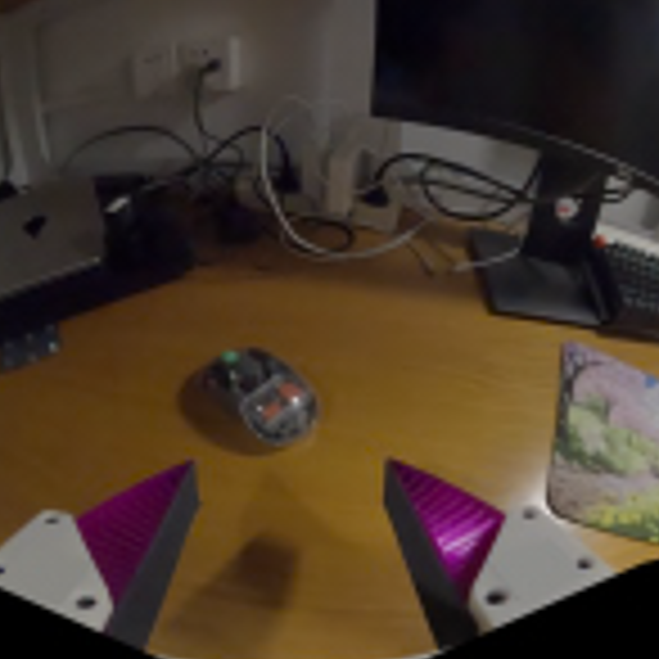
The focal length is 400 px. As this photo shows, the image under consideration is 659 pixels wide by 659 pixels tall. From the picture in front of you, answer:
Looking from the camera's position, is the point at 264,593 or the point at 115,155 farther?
the point at 115,155

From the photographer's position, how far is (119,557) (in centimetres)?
8.2

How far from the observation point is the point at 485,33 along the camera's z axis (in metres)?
0.25

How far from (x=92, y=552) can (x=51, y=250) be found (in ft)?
1.29

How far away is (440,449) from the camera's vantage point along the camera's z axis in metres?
0.28

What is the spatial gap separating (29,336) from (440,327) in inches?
16.50

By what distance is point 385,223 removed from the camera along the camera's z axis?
1.711ft

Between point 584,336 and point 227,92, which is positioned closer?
point 584,336

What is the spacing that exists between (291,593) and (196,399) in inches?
6.57

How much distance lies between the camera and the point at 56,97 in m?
0.50

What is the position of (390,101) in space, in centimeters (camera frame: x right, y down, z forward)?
(5.7, -19.8, 30.2)

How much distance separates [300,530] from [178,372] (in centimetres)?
16.8

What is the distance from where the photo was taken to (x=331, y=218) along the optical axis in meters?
0.53

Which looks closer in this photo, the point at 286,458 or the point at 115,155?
the point at 286,458

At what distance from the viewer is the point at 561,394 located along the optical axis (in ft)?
1.06

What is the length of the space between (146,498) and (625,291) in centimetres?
50.6

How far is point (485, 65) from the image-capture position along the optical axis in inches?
10.53

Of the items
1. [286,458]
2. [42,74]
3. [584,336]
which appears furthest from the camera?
[42,74]

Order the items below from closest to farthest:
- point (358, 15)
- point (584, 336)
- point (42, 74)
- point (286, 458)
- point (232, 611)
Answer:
point (232, 611), point (286, 458), point (584, 336), point (358, 15), point (42, 74)

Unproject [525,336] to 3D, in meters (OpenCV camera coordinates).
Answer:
(0.210, 0.008, 0.385)

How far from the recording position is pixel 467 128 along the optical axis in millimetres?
307

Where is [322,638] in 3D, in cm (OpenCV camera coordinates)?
(0.1, 17.6, 17.2)

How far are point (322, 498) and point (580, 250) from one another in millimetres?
470
